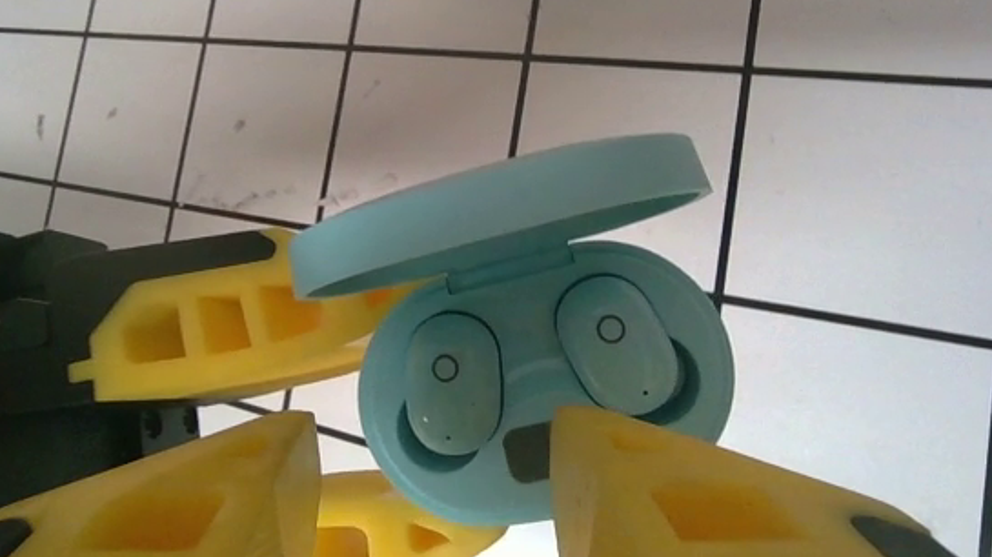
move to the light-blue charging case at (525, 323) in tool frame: Right by 1.5 cm; up by 0.1 cm; forward by 2.4 cm
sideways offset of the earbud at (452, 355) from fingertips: Right by 0.3 cm
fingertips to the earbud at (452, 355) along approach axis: 1.9 cm
